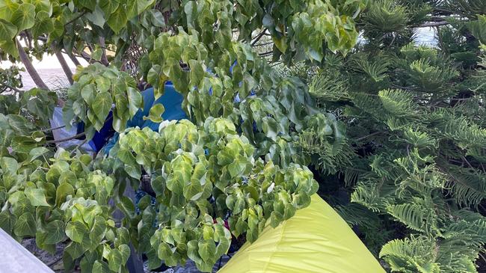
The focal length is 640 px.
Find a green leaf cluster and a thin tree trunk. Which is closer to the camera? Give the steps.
Green leaf cluster: at (102, 98), depth ≈ 291.6 cm
Thin tree trunk: at (33, 70), depth ≈ 415.7 cm
Comparison: 291.6 < 415.7
Closer: green leaf cluster
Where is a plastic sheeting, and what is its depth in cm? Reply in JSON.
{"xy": [67, 133], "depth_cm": 424.4}
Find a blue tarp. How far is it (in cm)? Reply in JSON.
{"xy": [149, 102], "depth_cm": 409.1}
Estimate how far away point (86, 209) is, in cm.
281.4
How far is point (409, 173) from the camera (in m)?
3.427
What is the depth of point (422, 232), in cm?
338.3
